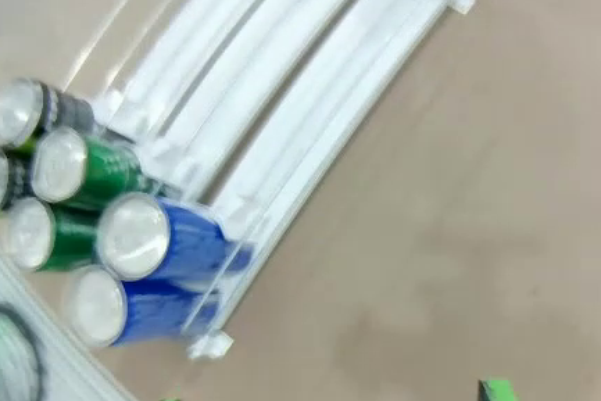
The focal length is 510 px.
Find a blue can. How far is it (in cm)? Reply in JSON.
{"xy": [150, 237], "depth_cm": 27.6}
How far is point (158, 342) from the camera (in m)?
0.430
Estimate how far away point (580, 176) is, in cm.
36.7
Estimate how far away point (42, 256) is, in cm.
29.3
